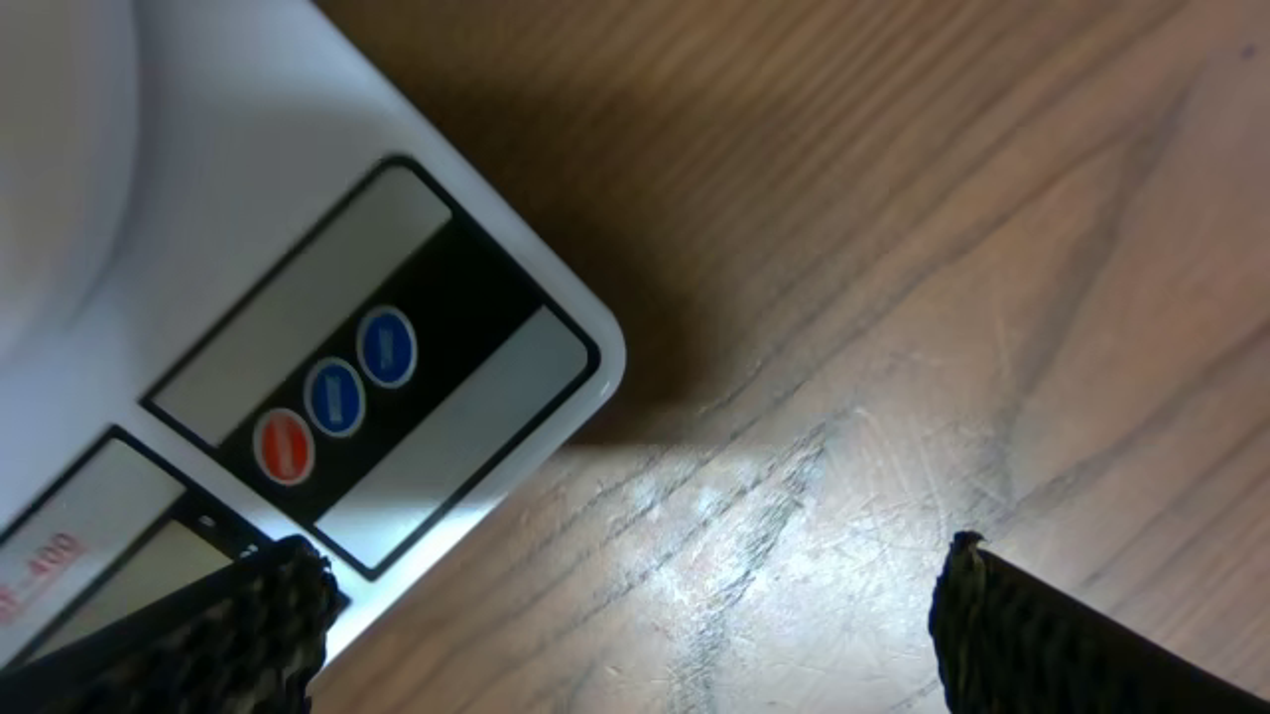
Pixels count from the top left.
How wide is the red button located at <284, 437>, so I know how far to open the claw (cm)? approx. 1cm
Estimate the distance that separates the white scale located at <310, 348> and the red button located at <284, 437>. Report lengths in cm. approx. 2cm
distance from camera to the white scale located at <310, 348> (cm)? approx. 12cm
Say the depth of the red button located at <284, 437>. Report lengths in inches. approx. 5in
